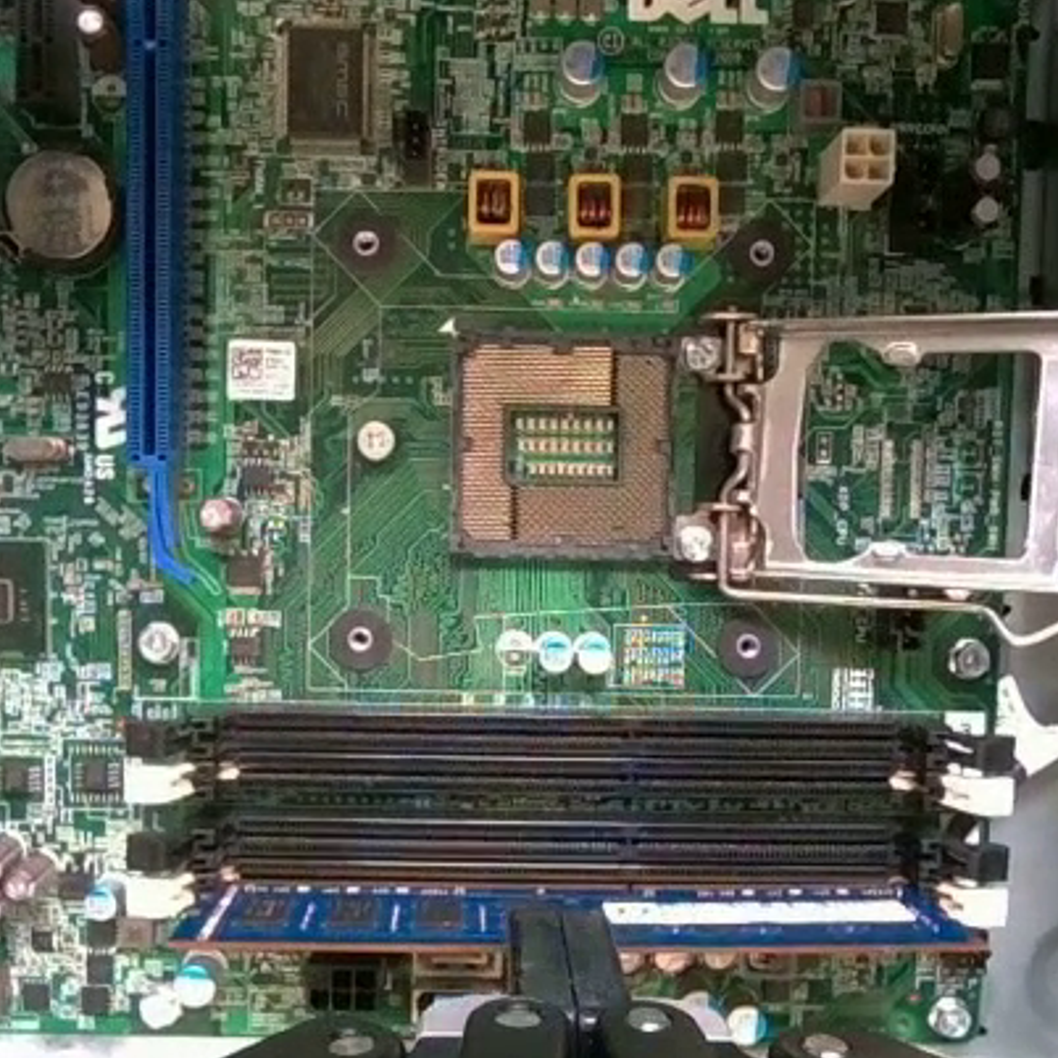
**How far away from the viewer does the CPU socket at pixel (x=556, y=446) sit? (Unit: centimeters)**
20 cm

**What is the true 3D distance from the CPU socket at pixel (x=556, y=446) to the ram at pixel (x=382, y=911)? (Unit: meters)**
0.09 m

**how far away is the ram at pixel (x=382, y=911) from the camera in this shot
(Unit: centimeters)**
19 cm

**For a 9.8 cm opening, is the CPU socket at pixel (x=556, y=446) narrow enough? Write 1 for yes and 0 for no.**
1

